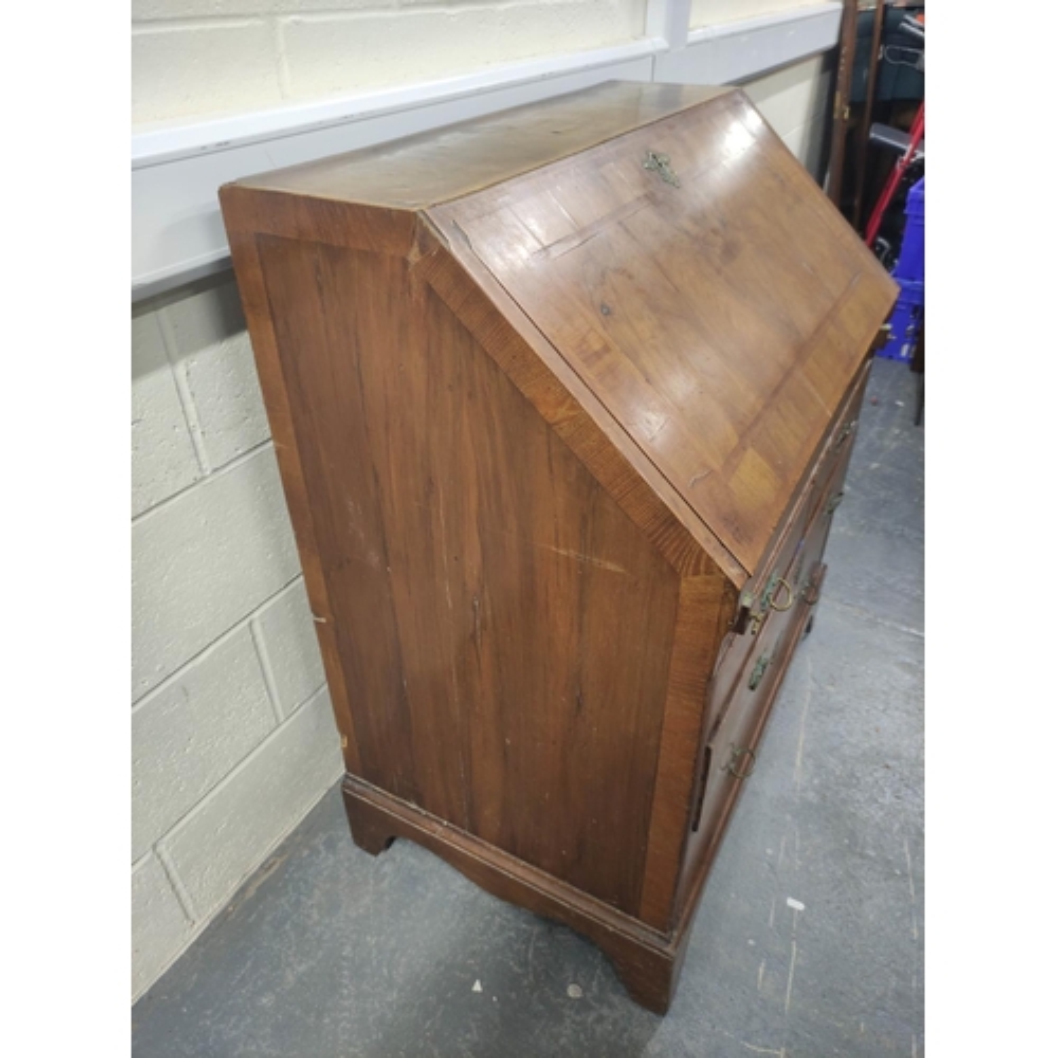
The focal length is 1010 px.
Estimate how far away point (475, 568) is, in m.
1.074
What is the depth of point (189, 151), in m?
1.007
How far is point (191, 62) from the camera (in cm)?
104.2
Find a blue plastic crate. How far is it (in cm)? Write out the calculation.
Location: (908, 280)
Edge pixels: (900, 358), (923, 176)
Span in the image = sqrt((923 - 900)^2 + (358 - 176)^2) = 183 px
True span: about 51.1 cm
Depth = focal length * true span / span in the image = 1010 * 51.1 / 183 = 282.0 cm
